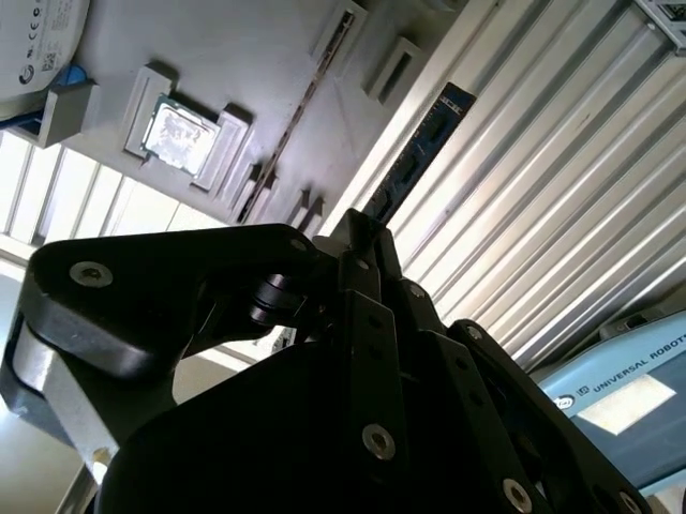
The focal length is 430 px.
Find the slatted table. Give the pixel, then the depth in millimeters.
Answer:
(557,214), 300 millimeters

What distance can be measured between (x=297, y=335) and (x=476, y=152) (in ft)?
0.701

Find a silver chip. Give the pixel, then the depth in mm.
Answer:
[177,140], 250 mm

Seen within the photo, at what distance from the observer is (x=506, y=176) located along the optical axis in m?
0.285

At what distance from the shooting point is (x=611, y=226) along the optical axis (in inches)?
12.03

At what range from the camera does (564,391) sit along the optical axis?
1.110ft

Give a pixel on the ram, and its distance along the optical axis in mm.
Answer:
[423, 145], 143 mm

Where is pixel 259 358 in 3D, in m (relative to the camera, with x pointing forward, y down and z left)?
(0.366, 0.088, 0.071)

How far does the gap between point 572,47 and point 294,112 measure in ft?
0.551

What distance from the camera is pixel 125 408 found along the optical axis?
6.6cm

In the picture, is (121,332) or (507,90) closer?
(121,332)

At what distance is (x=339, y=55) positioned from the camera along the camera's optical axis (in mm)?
233

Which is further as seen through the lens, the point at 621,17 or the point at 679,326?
the point at 679,326

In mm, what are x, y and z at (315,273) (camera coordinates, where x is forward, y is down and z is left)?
(112, 5, 7)

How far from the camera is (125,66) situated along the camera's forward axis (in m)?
0.239

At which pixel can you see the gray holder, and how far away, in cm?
(248, 64), 24.0 cm

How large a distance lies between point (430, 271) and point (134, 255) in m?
0.264

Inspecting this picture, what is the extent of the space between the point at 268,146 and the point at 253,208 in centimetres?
4.0

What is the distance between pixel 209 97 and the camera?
0.249 meters

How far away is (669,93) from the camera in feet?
0.851

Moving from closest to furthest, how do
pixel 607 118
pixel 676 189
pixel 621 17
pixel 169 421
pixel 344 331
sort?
pixel 169 421, pixel 344 331, pixel 621 17, pixel 607 118, pixel 676 189
